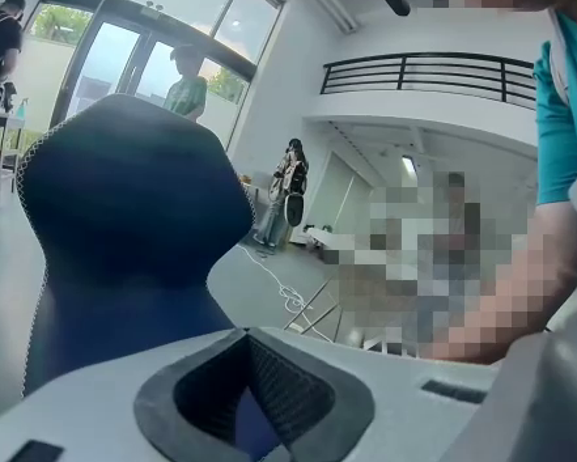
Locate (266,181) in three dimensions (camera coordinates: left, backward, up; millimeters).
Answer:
(331, -3017, 778)

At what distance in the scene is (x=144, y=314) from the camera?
0.942ft

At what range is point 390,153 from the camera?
4357 mm

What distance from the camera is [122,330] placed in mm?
232

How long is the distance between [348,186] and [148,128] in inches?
229.05

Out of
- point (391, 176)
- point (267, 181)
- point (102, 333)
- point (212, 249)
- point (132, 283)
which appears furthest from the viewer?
point (391, 176)

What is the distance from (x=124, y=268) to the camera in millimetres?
287

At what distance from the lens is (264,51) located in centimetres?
269.2

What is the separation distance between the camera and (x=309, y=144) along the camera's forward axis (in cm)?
390.6

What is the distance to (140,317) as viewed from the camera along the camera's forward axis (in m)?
0.276

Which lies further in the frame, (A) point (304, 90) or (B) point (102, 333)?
(A) point (304, 90)

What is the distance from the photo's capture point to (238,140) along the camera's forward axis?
2883 mm

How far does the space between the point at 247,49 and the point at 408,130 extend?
306.1 cm

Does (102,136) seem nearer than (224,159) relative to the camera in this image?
Yes

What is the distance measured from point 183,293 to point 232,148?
3.021m

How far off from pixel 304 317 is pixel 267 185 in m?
2.177

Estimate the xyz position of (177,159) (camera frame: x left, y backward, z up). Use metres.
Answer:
(0.209, -0.327, 0.142)

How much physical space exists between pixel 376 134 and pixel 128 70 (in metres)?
4.412

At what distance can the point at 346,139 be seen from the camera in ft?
14.936

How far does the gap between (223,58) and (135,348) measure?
368.1 cm

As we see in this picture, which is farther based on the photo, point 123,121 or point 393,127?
point 393,127

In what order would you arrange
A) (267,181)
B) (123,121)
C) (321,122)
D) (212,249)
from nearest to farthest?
(123,121) < (212,249) < (267,181) < (321,122)

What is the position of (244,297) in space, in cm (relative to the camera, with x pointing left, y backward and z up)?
(29.5, -129.6, -46.4)
